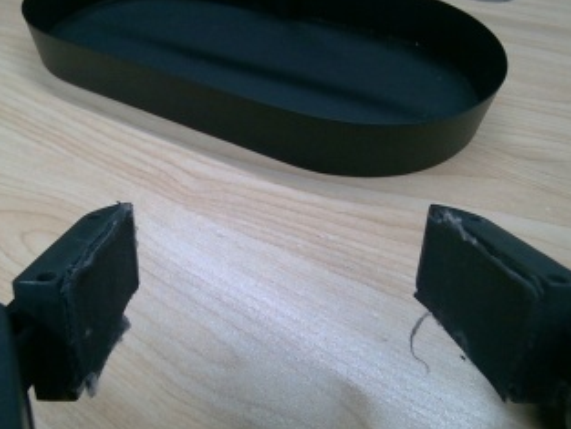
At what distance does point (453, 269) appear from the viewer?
8.7cm

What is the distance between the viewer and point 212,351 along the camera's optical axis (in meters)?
0.13

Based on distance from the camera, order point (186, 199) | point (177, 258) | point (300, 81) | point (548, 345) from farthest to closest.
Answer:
1. point (300, 81)
2. point (186, 199)
3. point (177, 258)
4. point (548, 345)

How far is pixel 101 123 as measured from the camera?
20.5 centimetres

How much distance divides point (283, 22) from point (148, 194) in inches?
7.43

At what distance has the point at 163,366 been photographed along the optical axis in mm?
124

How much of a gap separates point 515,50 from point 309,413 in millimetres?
281

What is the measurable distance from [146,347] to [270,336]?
0.135ft

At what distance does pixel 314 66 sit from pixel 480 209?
0.13m

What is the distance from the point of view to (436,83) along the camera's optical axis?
0.25 meters

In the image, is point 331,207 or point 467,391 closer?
point 467,391

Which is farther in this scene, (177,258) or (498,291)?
(177,258)

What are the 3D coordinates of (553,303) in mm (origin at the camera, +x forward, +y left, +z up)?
(67, -42, -14)

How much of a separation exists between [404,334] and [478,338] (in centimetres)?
6.0

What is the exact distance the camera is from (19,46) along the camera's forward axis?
258 mm

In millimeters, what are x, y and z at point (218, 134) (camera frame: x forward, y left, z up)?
(199, 35, 41)

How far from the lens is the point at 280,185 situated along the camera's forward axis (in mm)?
182

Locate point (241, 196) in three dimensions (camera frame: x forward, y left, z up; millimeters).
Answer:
(176, 20, 8)

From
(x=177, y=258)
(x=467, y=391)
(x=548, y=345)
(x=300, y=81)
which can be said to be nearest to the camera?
(x=548, y=345)

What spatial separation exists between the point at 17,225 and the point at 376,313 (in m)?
0.15

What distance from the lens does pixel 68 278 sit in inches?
2.51

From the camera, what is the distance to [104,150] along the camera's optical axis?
0.626 ft

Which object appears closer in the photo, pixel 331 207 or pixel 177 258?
pixel 177 258
